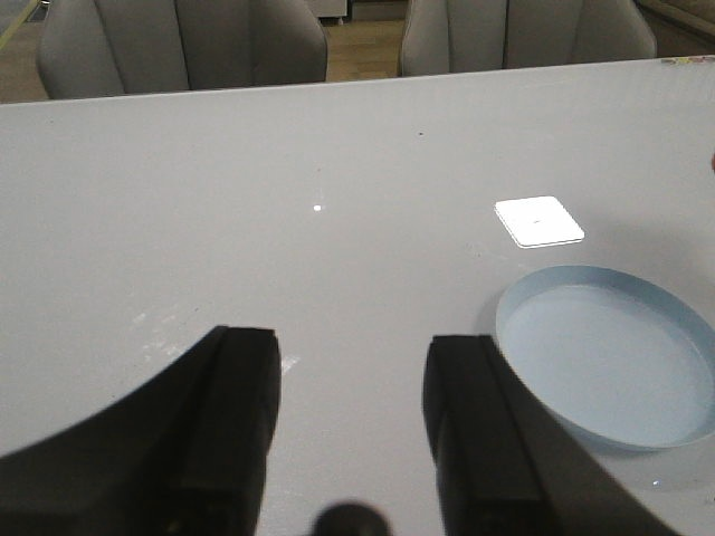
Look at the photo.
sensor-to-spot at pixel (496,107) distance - 0.804 meters
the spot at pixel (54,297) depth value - 0.502 meters
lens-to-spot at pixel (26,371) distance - 0.439 meters
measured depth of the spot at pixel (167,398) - 0.084 meters
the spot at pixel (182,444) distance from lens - 0.080 meters
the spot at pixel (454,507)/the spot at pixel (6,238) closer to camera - the spot at pixel (454,507)
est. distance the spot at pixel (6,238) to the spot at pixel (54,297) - 0.118 meters
